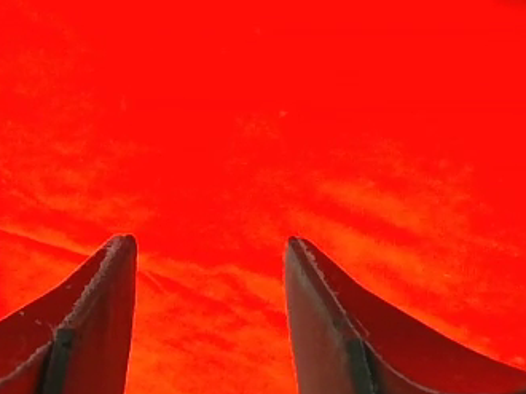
[request] How far does the hand have to reach forward to get level with the red cloth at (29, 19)? Reply in plain English.
[reply] In the pointing direction, the distance still to close between the jaws and the red cloth is 14.6cm.
[request] How big is the sideways gap from the hand to the red cloth, and which way? Reply in plain English.
[reply] The lateral move that lines the hand up with the red cloth is 8.0cm to the left.
